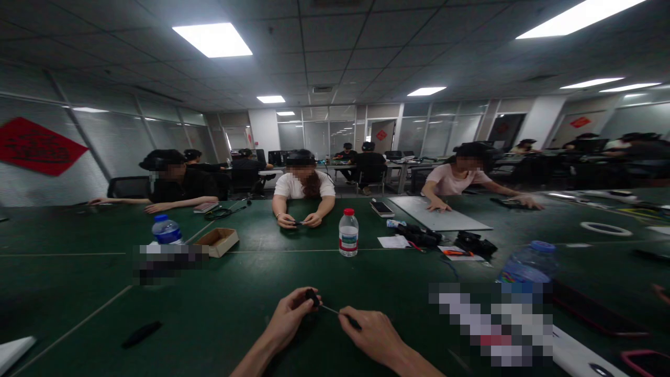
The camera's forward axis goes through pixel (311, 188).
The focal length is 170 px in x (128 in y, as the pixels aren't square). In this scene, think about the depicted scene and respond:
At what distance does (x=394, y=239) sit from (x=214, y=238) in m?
0.749

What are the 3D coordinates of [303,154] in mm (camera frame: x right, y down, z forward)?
(-47, -274, 1024)

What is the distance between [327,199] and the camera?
1.054 meters

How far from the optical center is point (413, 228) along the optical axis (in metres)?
0.710

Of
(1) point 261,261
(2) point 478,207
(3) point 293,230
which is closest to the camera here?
(1) point 261,261

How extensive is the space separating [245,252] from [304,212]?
0.424 metres

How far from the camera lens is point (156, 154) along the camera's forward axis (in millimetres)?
1159

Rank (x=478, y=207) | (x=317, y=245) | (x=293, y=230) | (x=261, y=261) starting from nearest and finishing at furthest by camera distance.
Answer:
(x=261, y=261)
(x=317, y=245)
(x=293, y=230)
(x=478, y=207)

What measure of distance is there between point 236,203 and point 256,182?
6.947 ft

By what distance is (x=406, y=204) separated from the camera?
3.484 ft

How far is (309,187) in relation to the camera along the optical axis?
1.178m

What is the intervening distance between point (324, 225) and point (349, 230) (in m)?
0.258

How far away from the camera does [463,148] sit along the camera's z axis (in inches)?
50.15

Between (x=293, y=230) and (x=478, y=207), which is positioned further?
(x=478, y=207)

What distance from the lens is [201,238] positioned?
2.236 feet

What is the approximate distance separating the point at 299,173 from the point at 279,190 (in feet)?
0.700

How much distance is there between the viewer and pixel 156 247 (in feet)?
1.986

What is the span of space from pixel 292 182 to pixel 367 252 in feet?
2.496

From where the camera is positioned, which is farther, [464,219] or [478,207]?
[478,207]

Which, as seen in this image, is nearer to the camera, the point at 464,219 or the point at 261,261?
the point at 261,261

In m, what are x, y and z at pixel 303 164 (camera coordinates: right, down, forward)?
(-0.048, -0.203, 1.113)

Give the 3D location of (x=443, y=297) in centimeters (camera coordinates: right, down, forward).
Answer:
(32.2, 35.4, 40.6)

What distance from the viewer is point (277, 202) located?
3.484 feet
